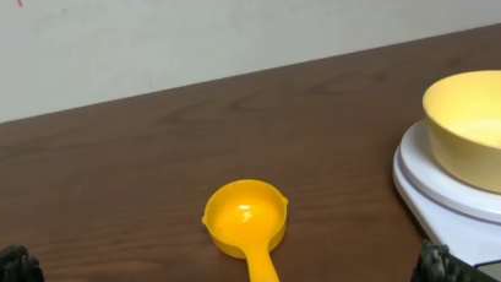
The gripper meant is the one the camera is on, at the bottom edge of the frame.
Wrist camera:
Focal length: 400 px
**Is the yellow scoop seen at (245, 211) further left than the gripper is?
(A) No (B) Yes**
(A)

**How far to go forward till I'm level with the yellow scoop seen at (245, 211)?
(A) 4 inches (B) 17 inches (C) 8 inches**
(C)

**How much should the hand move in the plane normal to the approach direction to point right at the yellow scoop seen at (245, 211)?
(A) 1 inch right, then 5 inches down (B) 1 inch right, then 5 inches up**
(A)

